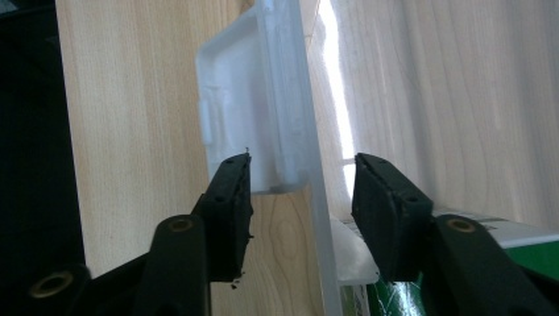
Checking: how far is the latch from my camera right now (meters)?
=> 0.126
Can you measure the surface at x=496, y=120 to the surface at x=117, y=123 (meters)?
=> 0.245
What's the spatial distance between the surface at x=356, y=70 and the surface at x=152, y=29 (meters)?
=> 0.137
